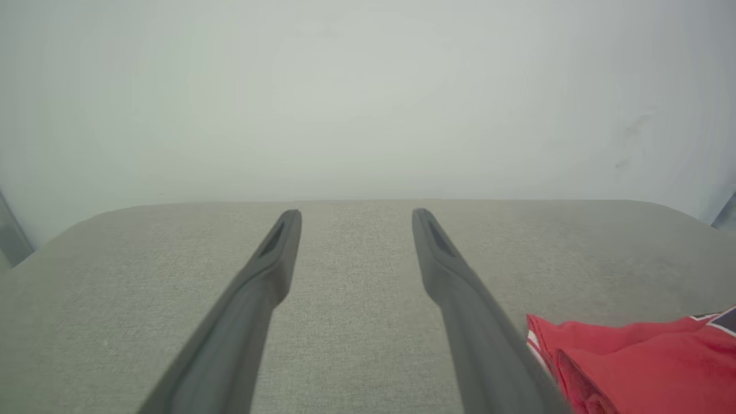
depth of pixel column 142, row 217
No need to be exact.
418mm.
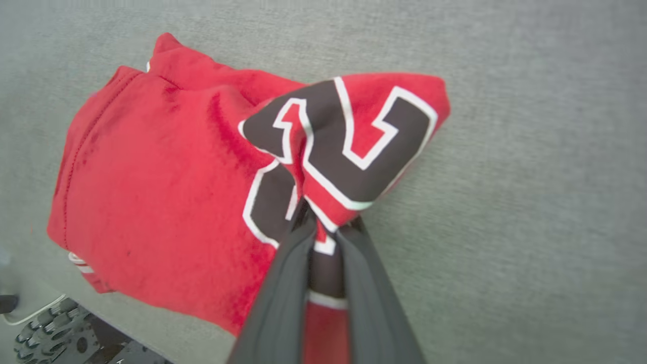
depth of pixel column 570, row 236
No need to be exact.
127mm.
